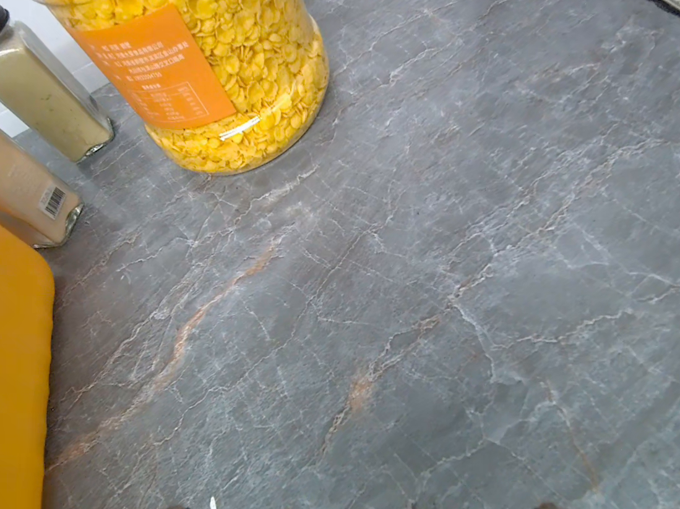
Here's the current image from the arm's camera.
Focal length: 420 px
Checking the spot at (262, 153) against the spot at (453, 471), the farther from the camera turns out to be the spot at (262, 153).
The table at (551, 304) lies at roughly 18.8 centimeters from the camera.
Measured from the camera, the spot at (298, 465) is 18.8 centimeters away.
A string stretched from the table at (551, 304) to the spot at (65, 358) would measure 28.4 centimeters.
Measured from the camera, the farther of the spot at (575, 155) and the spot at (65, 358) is the spot at (65, 358).
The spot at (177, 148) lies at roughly 28.0 centimeters from the camera.
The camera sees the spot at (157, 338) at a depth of 25.0 centimeters.
